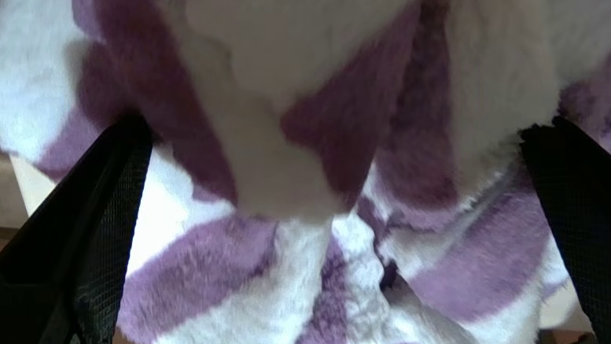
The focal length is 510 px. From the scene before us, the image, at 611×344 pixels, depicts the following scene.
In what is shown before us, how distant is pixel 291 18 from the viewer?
0.298 feet

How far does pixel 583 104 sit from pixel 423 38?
0.123 ft

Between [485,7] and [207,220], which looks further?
[207,220]

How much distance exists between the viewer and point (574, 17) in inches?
3.73

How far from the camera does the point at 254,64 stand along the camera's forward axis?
0.095 metres

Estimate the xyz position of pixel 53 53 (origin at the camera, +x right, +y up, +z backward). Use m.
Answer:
(-0.052, 0.024, -0.102)

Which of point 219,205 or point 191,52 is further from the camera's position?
point 219,205

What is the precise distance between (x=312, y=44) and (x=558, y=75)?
0.048m

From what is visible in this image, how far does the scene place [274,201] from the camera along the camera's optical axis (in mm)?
117

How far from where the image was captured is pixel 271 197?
0.384 ft

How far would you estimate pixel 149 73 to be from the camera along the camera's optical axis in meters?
0.099

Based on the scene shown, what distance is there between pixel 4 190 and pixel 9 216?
10.8cm

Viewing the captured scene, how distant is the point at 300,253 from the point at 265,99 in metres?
0.044

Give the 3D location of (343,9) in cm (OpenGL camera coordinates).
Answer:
(0.7, 2.9, -9.2)

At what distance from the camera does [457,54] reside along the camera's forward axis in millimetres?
99

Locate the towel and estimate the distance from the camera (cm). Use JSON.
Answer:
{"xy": [288, 35], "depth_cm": 9.2}

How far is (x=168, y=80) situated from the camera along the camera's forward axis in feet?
0.330
